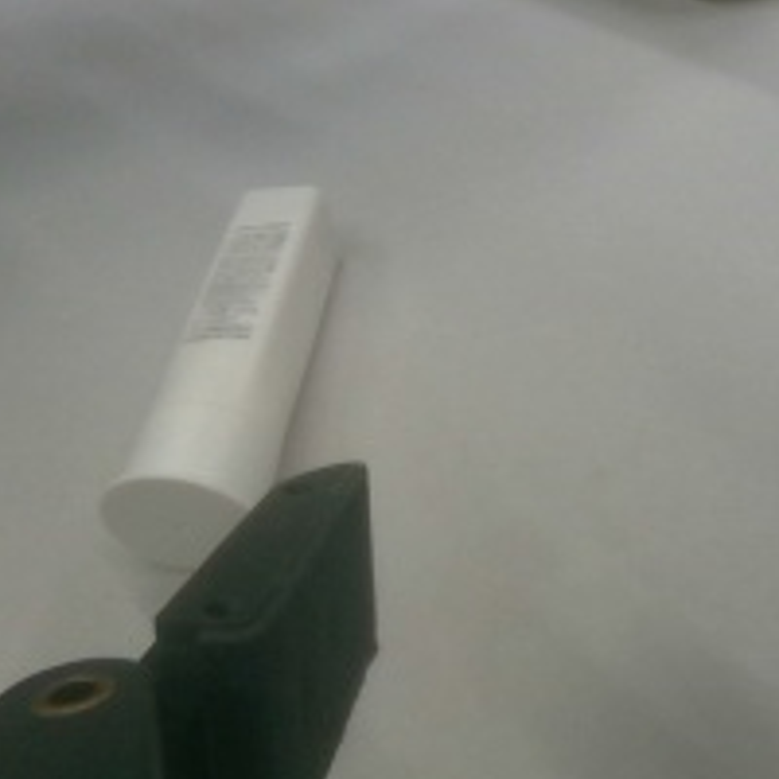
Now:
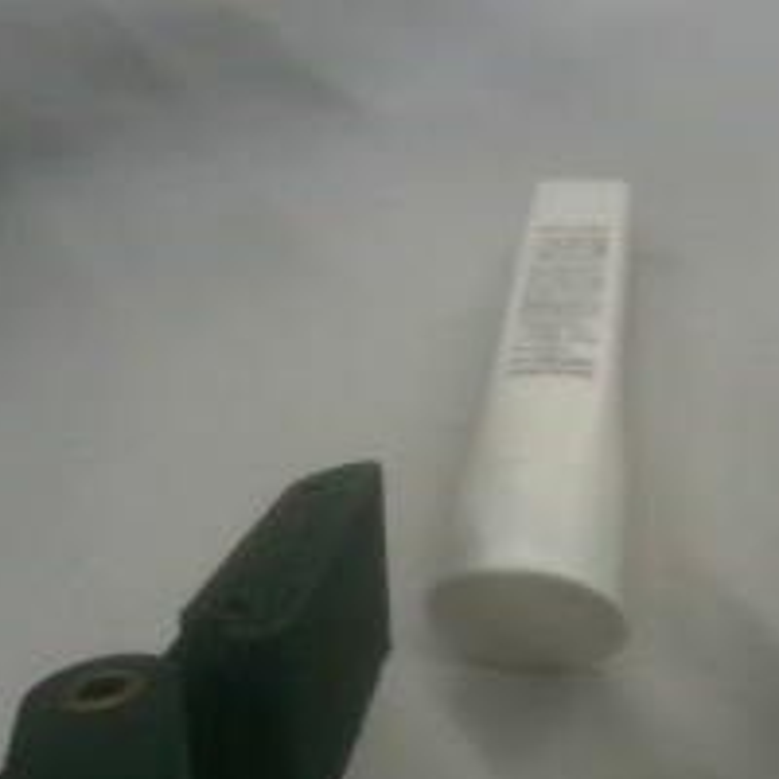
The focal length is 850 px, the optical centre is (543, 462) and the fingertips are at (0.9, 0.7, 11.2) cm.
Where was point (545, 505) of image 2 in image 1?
[193, 432]
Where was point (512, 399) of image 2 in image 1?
[186, 358]
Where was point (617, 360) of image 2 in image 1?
[282, 327]
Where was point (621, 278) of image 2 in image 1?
[293, 263]
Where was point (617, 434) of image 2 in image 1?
[273, 381]
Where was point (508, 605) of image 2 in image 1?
[169, 509]
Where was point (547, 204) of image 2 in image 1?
[248, 209]
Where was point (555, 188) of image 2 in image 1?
[257, 196]
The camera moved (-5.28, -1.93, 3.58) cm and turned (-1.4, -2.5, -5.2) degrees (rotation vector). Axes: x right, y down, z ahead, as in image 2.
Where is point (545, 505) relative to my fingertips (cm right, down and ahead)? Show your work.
Match in image 1: (193, 432)
Lens distortion: small
Without the rotation = (193, 432) rotated by (1.4, 2.5, 5.2) degrees = (240, 382)
Parallax in x = 240 - 545 = -305 px
Pixels from centre = 240 - 543 = -303 px
Depth = (focal length × move right - pixels from centre × move ahead) / parallax = (850 × (-5.28) - (-303) × 3.58) / (-305) = (-4488 - (-1084.74)) / (-305) = -3403.26 / (-305) = 11.2 cm
Right of the camera = (x - centre x) × depth / focal length = (545 - 543) × 11.2 / 850 = 0.0 cm
Down from the camera = (y - centre y) × depth / focal length = (505 - 462) × 11.2 / 850 = 0.6 cm
Offset = (right, down, depth) - fingertips = (0.0, 0.6, 11.2) - (0.9, 0.7, 11.2) = (-0.9, -0.1, 0.0) cm
Between the fingers? yes
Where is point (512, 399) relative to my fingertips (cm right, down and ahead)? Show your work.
Match in image 1: (186, 358)
Lens distortion: small
Without the rotation = (186, 358) rotated by (1.4, 2.5, 5.2) degrees = (239, 309)
Parallax in x = 239 - 512 = -273 px
Pixels from centre = 239 - 543 = -304 px
Depth = (focal length × move right - pixels from centre × move ahead) / parallax = (850 × (-5.28) - (-304) × 3.58) / (-273) = (-4488 - (-1088.32)) / (-273) = -3399.68 / (-273) = 12.5 cm
Right of the camera = (x - centre x) × depth / focal length = (512 - 543) × 12.5 / 850 = -0.5 cm
Down from the camera = (y - centre y) × depth / focal length = (399 - 462) × 12.5 / 850 = -0.9 cm
Offset = (right, down, depth) - fingertips = (-0.5, -0.9, 12.5) - (0.9, 0.7, 11.2) = (-1.4, -1.6, 1.3) cm
Between the fingers? no
